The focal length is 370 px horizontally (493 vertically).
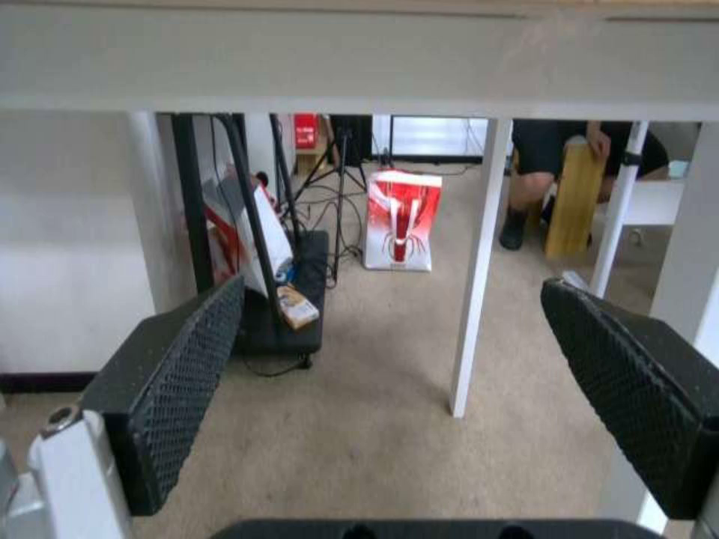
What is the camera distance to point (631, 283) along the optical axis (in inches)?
60.71

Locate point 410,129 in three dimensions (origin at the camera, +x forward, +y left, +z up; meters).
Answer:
(2.788, -0.371, 0.818)

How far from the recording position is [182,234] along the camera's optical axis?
1088 millimetres

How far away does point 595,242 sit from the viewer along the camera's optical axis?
6.045ft

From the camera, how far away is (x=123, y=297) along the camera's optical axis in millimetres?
920

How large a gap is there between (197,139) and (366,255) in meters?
0.73

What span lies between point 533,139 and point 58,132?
157.6 centimetres

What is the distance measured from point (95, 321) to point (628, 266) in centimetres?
205.5

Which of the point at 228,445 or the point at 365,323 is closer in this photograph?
the point at 228,445

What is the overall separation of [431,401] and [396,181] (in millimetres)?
710

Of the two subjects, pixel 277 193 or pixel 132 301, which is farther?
pixel 277 193

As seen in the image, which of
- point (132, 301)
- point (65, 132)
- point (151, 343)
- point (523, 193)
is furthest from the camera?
point (523, 193)

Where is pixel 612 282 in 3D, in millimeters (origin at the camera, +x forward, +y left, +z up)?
(1539, -1070, -37)

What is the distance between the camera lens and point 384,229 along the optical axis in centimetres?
152.0

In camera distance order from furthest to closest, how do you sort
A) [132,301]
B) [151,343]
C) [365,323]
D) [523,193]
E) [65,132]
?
[523,193] → [365,323] → [132,301] → [65,132] → [151,343]

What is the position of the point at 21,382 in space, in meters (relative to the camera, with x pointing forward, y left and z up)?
(0.983, 0.934, -0.228)

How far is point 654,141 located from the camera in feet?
5.05

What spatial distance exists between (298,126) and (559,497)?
7.273 ft

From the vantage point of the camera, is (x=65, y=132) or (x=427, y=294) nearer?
(x=65, y=132)

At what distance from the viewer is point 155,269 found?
3.080ft

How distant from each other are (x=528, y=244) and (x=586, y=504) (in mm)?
1201

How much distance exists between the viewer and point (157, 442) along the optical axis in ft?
0.23

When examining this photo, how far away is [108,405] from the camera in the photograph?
6.5 centimetres
